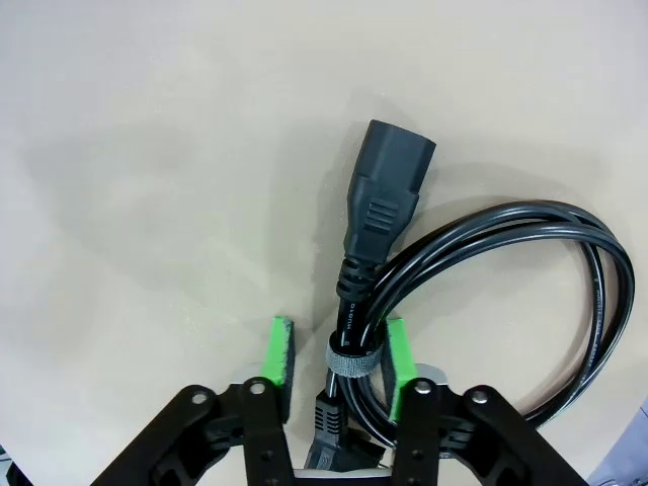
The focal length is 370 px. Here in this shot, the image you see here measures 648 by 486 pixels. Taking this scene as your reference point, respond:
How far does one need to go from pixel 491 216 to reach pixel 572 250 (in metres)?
0.054

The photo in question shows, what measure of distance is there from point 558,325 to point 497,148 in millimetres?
96

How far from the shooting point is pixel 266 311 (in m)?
0.152

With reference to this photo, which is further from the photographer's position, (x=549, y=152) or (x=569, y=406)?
(x=569, y=406)

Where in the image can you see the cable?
(515, 225)

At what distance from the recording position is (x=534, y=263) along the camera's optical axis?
0.140 metres

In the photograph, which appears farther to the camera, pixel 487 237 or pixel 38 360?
pixel 38 360

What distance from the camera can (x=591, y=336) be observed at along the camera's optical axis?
0.148m

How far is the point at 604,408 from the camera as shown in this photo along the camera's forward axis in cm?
18.3

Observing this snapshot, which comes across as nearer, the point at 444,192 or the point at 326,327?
the point at 444,192

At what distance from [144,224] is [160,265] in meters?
0.019

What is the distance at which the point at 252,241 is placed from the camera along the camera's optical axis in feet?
0.455

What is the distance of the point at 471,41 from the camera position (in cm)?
10.6

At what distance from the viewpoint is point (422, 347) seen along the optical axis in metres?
0.158

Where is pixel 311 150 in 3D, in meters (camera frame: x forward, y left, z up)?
(0.124, 0.005, 0.036)

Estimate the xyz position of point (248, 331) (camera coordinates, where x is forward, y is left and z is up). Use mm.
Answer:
(156, 34, -35)

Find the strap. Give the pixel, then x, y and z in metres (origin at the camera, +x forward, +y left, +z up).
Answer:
[351, 360], at (0.136, -0.010, -0.041)

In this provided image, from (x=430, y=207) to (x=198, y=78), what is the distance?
96 millimetres

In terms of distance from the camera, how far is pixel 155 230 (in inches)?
5.42
